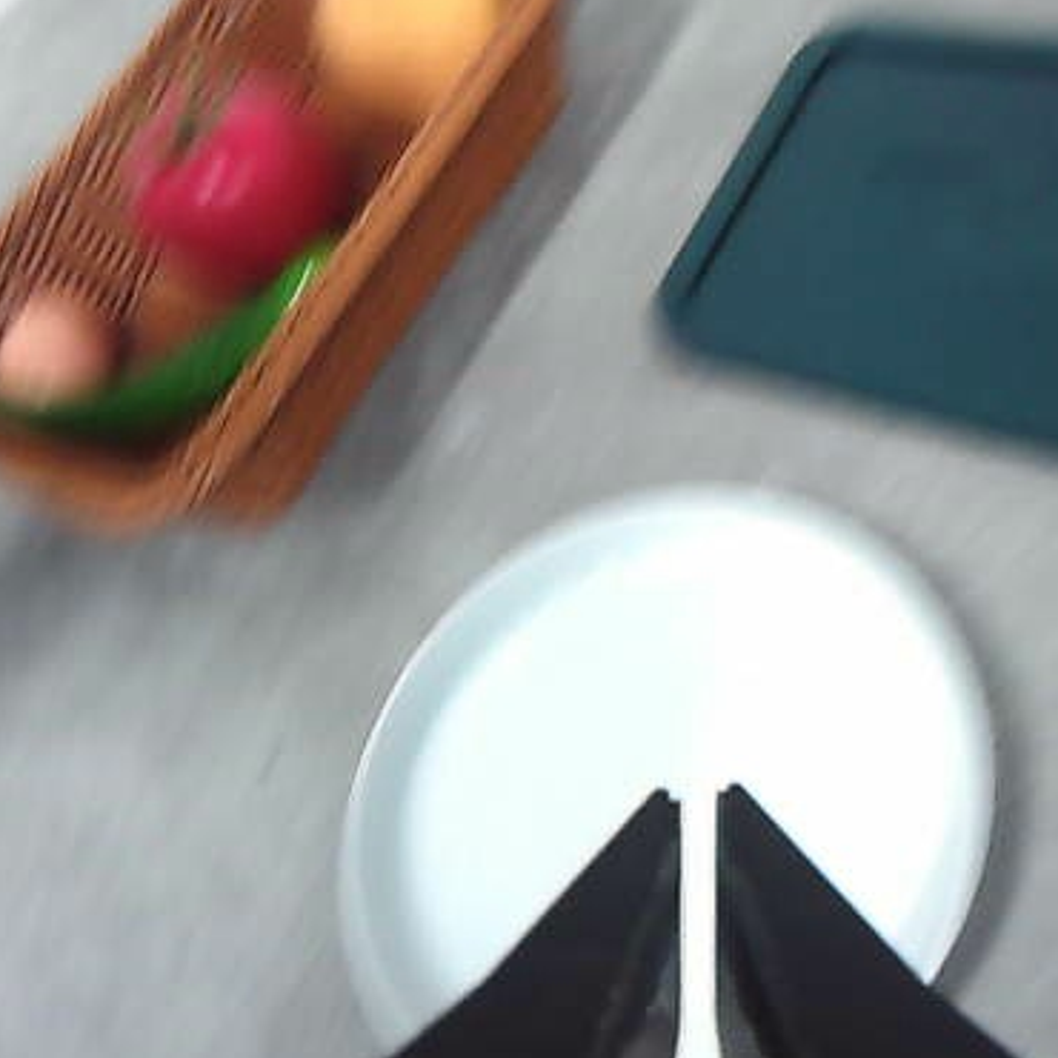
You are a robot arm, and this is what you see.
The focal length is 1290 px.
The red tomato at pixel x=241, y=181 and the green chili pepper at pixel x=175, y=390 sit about 8.3 cm from each other.
